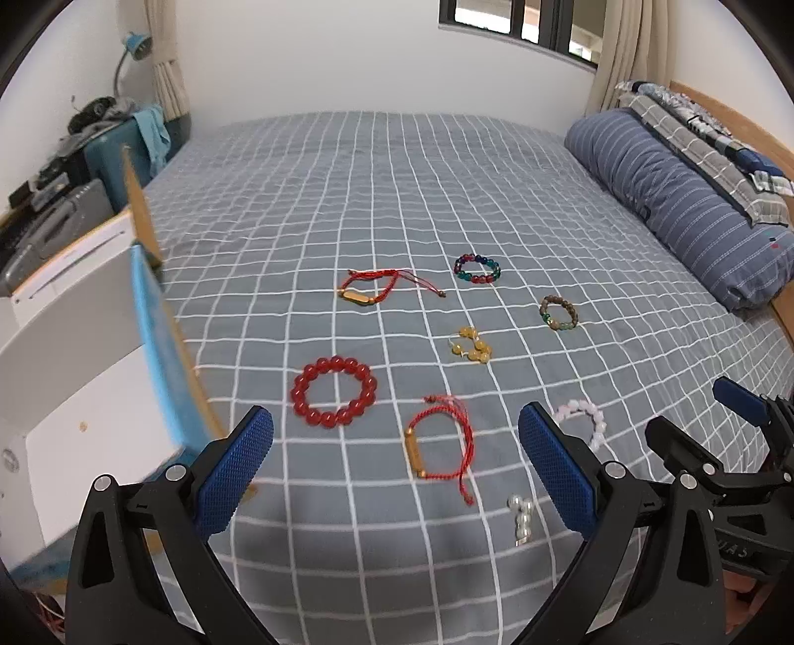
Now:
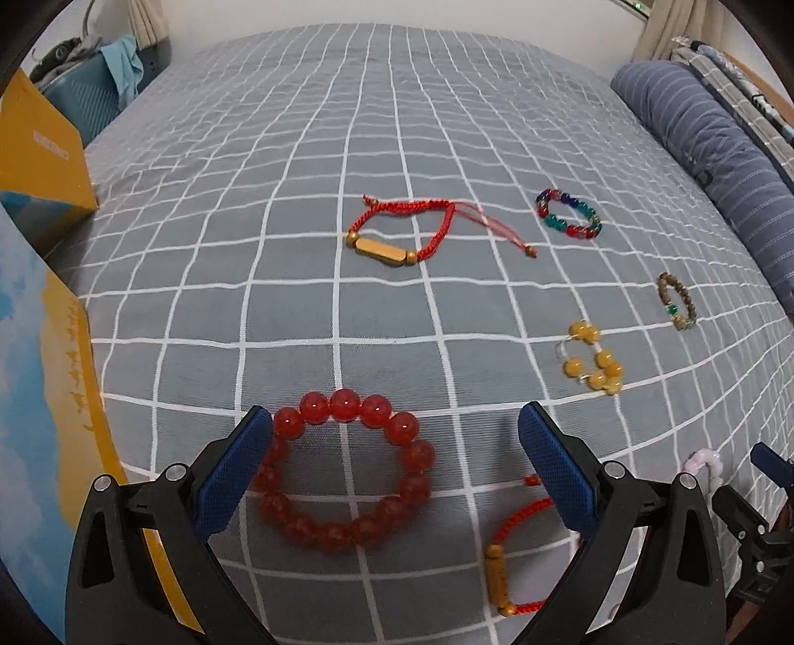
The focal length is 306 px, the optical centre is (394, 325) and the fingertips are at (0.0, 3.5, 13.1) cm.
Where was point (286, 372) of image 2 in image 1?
[309, 351]
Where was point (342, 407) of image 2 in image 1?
[335, 364]
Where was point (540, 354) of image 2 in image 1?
[437, 343]
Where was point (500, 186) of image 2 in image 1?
[432, 257]
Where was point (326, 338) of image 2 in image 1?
[329, 337]
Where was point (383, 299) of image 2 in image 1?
[357, 320]
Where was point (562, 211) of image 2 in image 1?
[473, 267]
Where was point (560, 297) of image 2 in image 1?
[457, 316]
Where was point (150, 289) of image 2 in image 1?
[228, 314]
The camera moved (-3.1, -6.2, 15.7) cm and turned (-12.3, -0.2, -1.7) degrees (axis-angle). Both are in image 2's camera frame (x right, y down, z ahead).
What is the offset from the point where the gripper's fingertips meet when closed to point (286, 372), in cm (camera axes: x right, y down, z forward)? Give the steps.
Same point in image 1: (309, 351)
Lens distortion: small
Without the rotation = (309, 351) rotated by (12.3, 0.2, 1.7) degrees = (310, 282)
Parallax in y = 282 − 372 = -90 px
Pixels from centre = 282 − 325 = -43 px
Depth = (focal length × move down − pixels from centre × move ahead) ÷ parallax = (306 × (-6.2) − (-43) × 15.7) ÷ (-90) = (-1897.2 − (-675.1)) ÷ (-90) = -1222.1 ÷ (-90) = 13.6 cm
Right of the camera ≈ -5.0 cm
Down from the camera ≈ 2.2 cm
From the fingertips = (right, down, depth) − fingertips = (-5.0, 2.2, 13.6) − (0.0, 3.5, 13.1) = (-5.0, -1.3, 0.5) cm
Between the fingers? no
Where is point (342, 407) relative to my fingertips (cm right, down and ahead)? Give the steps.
Same point in image 1: (335, 364)
Lens distortion: small
Without the rotation = (335, 364) rotated by (12.3, 0.2, 1.7) degrees = (336, 296)
Parallax in y = 296 − 407 = -111 px
Pixels from centre = 296 − 325 = -29 px
Depth = (focal length × move down − pixels from centre × move ahead) ÷ parallax = (306 × (-6.2) − (-29) × 15.7) ÷ (-111) = (-1897.2 − (-455.3)) ÷ (-111) = -1441.9 ÷ (-111) = 13.0 cm
Right of the camera = (x − centre x) × depth ÷ focal length = (342 − 394) × 13.0 ÷ 306 = -2.2 cm
Down from the camera = (y − centre y) × depth ÷ focal length = (407 − 325) × 13.0 ÷ 306 = 3.5 cm
From the fingertips = (right, down, depth) − fingertips = (-2.2, 3.5, 13.0) − (0.0, 3.5, 13.1) = (-2.2, 0.0, -0.1) cm
Between the fingers? maybe
